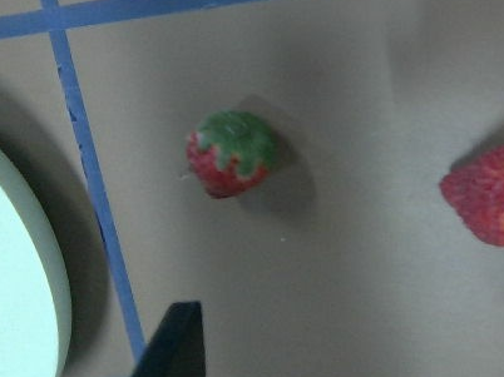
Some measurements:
(1) Forward gap along the approach axis between gripper tips and the pale mint plate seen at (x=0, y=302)?
1. 23.2cm
2. 13.4cm
Solution: 2
(2) How far laterally do the gripper fingers have to travel to be aligned with the pale mint plate?
1. 18.7cm to the right
2. 18.7cm to the left
Solution: 2
